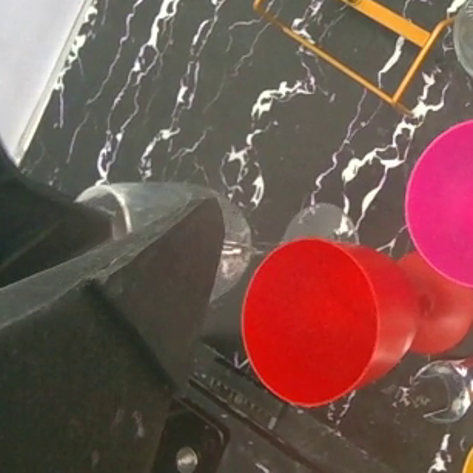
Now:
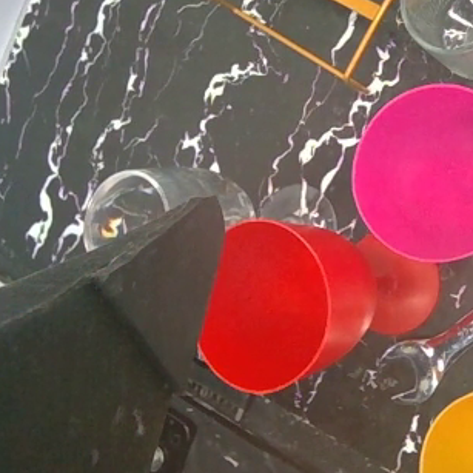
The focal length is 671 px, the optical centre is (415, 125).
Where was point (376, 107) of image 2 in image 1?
[423, 132]
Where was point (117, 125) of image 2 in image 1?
[166, 135]
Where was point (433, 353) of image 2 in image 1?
[467, 374]
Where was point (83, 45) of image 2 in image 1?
[137, 56]
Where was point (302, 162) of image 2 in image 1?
[345, 180]
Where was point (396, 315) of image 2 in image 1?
[432, 334]
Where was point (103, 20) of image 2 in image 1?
[157, 33]
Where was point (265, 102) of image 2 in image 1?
[311, 120]
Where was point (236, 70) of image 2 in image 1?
[284, 87]
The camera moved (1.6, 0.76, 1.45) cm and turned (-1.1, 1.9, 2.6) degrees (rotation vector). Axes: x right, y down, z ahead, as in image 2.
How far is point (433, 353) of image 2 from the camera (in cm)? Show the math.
Same point in image 1: (467, 374)
Lens distortion: small
Without the rotation = (467, 374) rotated by (1.1, -1.9, -2.6) degrees = (455, 357)
Shift in x = 455 - 433 = 22 px
Pixels from centre = 455 - 415 = 40 px
Depth = (focal length * move right - pixels from centre * move ahead) / shift = (671 * 1.6 - 40 * 1.45) / 22 = (1073.6 - 58) / 22 = 1015.6 / 22 = 46.2 cm
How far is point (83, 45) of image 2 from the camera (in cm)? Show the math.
Same point in image 1: (137, 56)
Lens distortion: small
Without the rotation = (137, 56) rotated by (1.1, -1.9, -2.6) degrees = (107, 55)
Shift in x = 107 - 83 = 24 px
Pixels from centre = 107 - 415 = -308 px
Depth = (focal length * move right - pixels from centre * move ahead) / shift = (671 * 1.6 - (-308) * 1.45) / 24 = (1073.6 - (-446.6)) / 24 = 1520.2 / 24 = 63.3 cm
